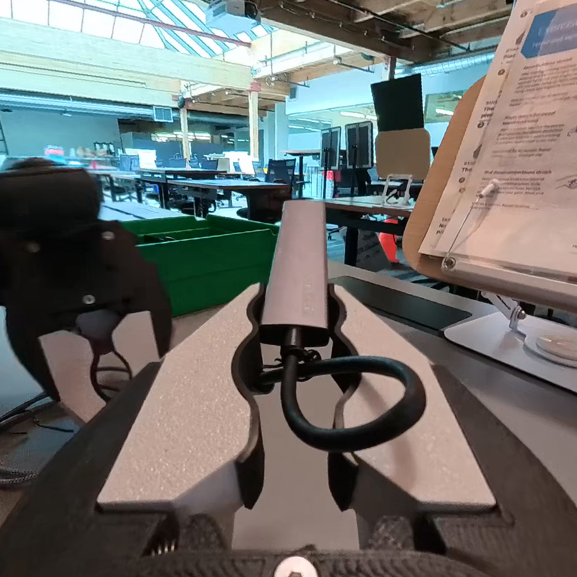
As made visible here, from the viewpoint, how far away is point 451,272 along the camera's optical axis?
1.200ft

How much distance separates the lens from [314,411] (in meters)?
0.306

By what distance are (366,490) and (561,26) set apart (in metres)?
0.498

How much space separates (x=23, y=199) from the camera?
15.9cm

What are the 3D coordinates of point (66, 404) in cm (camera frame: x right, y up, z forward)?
(-13.2, -7.1, 21.9)

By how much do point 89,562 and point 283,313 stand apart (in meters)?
0.079

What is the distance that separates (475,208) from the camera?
1.249 feet

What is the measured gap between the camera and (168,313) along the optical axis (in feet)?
0.821

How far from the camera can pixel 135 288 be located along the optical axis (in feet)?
0.798

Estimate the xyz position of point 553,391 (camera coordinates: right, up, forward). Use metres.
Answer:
(0.248, -0.099, 0.337)

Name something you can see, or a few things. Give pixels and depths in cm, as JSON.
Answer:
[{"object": "grey USB hub", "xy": [298, 256], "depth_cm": 14.6}, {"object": "green bin", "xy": [202, 261], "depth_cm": 50.2}]

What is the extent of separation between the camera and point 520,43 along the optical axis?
1.342ft

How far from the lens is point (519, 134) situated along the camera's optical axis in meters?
0.378

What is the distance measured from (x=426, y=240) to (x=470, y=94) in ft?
0.569
